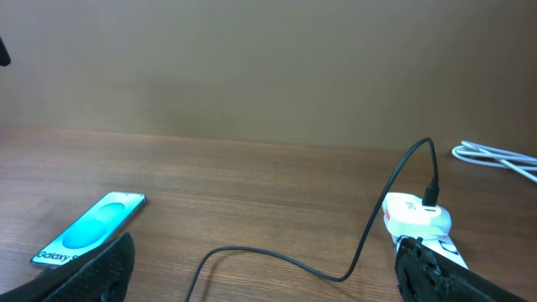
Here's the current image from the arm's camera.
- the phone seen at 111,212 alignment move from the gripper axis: left: 226 mm; down: 174 mm
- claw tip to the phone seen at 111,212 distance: 376 mm
